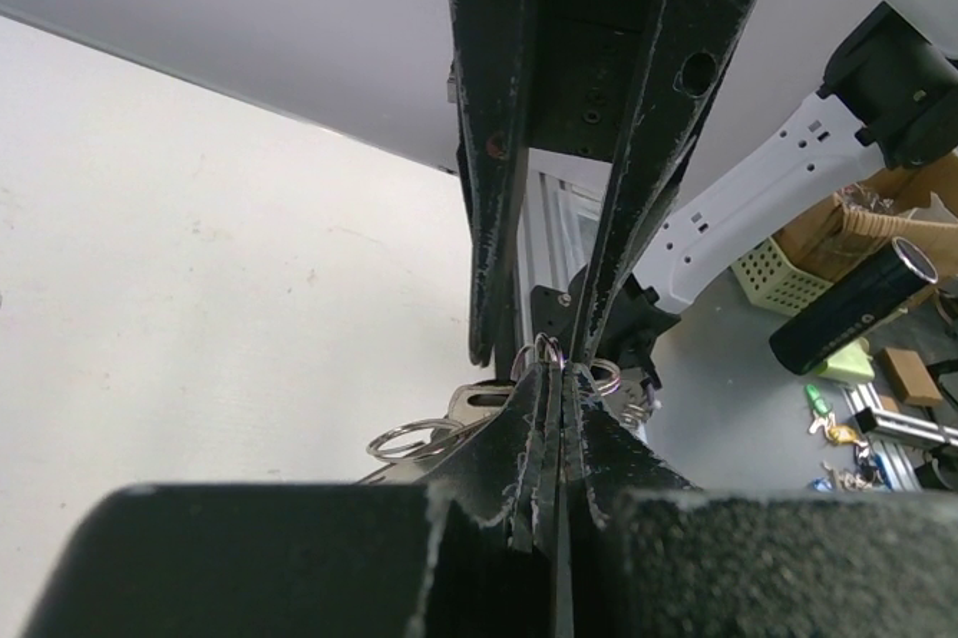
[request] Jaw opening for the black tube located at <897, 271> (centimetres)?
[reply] approx. 6.8 cm
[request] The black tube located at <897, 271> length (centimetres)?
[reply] approx. 21.5 cm
